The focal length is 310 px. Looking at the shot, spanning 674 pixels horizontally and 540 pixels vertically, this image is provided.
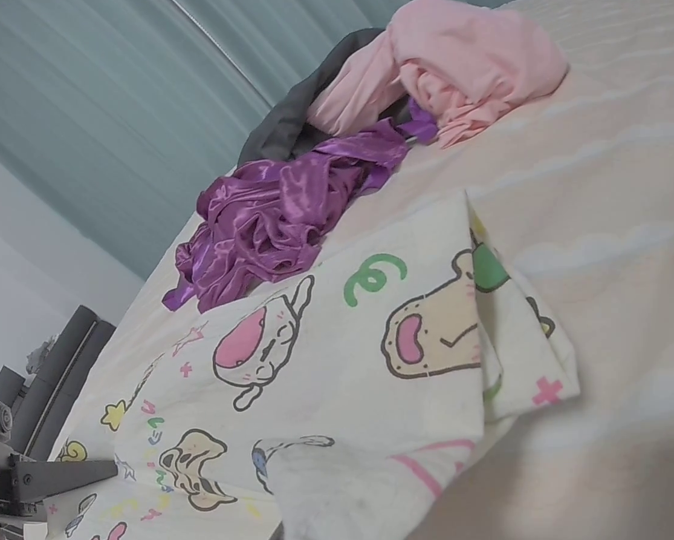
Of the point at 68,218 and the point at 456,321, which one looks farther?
the point at 68,218

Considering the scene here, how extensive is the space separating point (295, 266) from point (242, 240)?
0.069m

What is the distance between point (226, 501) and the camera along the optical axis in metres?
0.095

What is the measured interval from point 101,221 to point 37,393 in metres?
1.193

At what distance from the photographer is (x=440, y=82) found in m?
0.247

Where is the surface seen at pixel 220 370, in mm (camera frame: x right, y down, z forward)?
(-46, 38, 113)

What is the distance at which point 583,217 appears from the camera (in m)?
0.135

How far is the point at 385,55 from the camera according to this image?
0.927 feet

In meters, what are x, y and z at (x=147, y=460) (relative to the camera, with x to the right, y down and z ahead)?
(-0.100, 0.095, 0.126)

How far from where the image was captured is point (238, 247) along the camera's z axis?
29.9cm

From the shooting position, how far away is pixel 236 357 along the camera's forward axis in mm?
111

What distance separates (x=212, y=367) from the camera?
0.115 metres

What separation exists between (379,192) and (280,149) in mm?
134

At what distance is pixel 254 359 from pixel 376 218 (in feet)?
0.551

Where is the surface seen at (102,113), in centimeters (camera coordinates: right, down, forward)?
(-121.9, -90.6, 138.9)

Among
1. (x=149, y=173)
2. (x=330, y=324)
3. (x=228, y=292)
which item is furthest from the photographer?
(x=149, y=173)

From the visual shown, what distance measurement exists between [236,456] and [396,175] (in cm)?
25.3

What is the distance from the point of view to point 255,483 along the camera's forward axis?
90 mm

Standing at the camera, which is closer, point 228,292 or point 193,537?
point 193,537

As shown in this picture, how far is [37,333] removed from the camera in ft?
5.476

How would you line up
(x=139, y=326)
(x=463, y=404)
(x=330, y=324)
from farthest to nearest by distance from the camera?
1. (x=139, y=326)
2. (x=330, y=324)
3. (x=463, y=404)

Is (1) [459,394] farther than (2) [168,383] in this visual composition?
No

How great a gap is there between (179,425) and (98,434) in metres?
0.099
